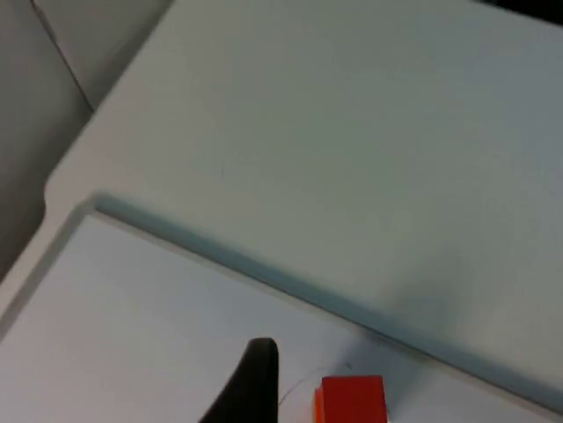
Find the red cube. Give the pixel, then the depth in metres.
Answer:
(352, 401), 0.425 metres

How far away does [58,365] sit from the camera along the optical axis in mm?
549

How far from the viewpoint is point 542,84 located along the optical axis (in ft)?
2.158

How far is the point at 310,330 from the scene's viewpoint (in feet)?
1.806

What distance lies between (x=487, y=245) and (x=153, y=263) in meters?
0.359

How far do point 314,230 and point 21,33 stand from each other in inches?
14.78

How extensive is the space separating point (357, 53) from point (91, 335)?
461 millimetres

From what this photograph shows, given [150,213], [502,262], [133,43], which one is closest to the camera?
[502,262]

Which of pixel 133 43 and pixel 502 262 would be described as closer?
pixel 502 262

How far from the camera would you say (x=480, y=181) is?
608mm

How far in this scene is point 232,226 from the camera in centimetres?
60.3

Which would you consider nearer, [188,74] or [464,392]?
[464,392]

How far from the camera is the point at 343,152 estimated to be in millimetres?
632

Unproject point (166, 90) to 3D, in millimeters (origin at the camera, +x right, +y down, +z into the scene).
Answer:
(-148, -164, 681)

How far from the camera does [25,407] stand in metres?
0.534

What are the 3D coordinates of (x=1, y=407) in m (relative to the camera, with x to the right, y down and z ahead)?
(-0.279, 0.183, 0.535)

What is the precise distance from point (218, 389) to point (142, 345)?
9.2 cm

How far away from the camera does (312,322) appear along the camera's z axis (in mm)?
553
